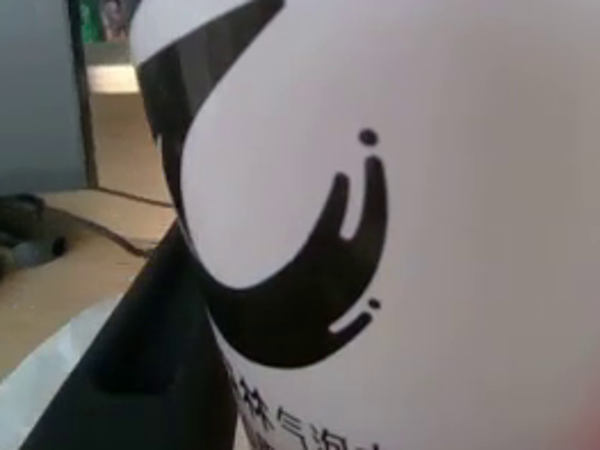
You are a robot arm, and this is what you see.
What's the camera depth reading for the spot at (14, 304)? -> Approximately 23.7 inches.
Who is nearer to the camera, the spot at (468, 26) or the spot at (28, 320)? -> The spot at (468, 26).
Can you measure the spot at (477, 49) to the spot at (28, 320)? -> Approximately 22.3 inches.
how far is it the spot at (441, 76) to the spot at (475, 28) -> Approximately 0.2 inches.
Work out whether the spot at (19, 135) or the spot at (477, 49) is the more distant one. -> The spot at (19, 135).
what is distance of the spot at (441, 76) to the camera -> Approximately 2.2 inches.
